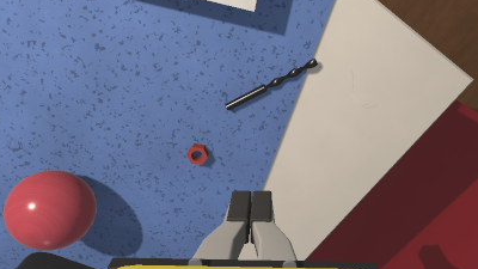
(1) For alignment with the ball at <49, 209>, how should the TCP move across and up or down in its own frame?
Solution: left by 159 mm; down by 50 mm
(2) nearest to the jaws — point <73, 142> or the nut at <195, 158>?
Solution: the nut at <195, 158>
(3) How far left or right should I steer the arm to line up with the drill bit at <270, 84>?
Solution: right by 9 mm
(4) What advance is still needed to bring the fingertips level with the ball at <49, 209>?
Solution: 61 mm
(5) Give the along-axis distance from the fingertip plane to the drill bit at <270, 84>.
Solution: 120 mm
